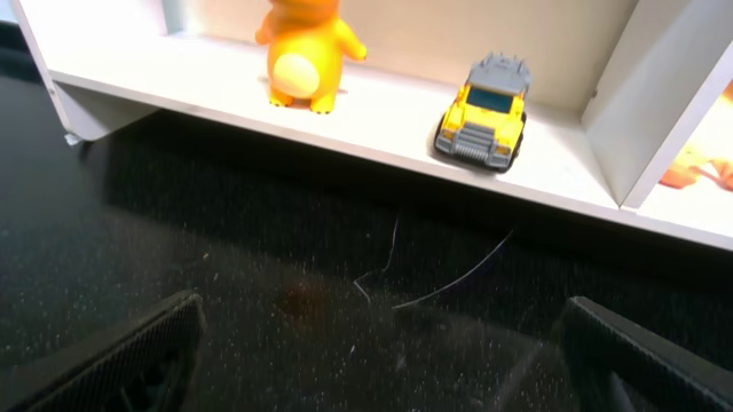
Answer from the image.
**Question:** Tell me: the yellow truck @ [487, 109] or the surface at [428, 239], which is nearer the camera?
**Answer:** the yellow truck @ [487, 109]

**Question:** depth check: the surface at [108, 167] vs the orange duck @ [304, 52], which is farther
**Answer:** the surface at [108, 167]

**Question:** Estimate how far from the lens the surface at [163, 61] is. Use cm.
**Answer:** 40.7 cm

